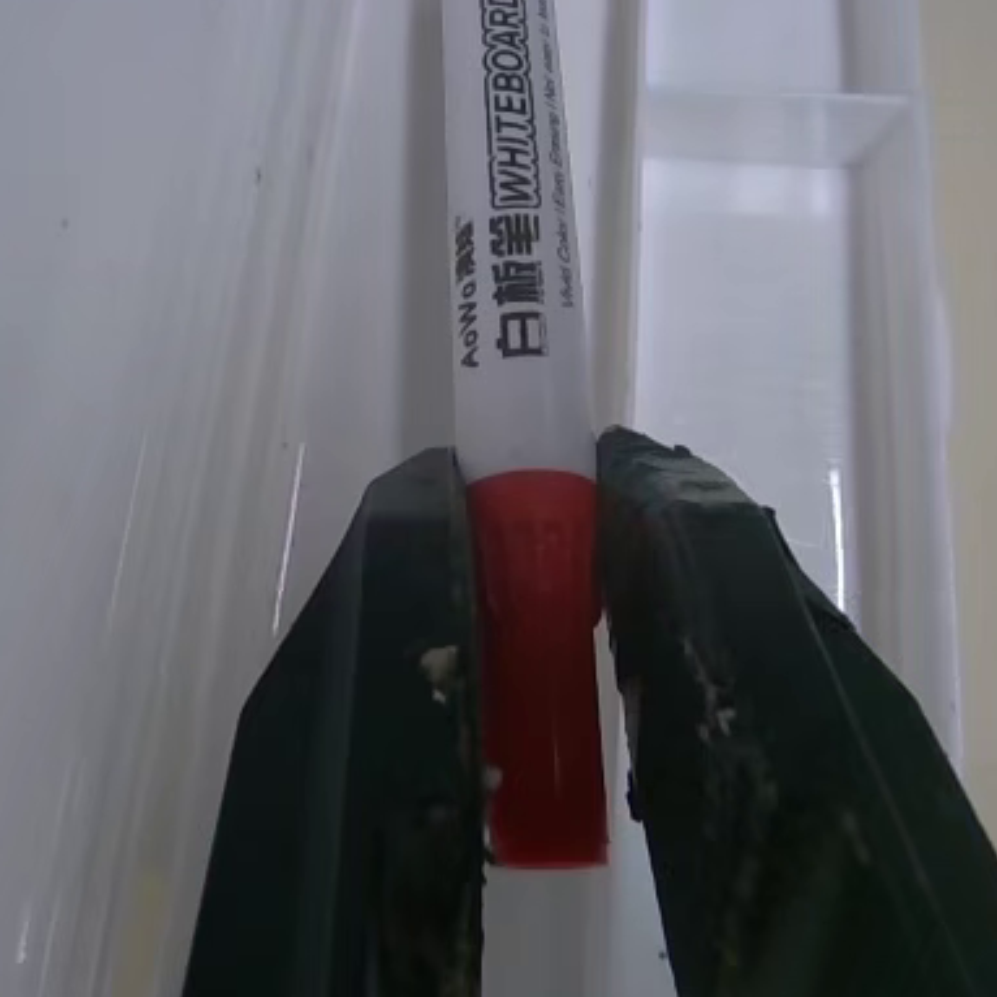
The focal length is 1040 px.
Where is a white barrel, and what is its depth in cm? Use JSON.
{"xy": [508, 201], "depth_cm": 10.6}
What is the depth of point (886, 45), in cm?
16.0
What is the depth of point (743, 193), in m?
0.152
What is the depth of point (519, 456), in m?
0.093
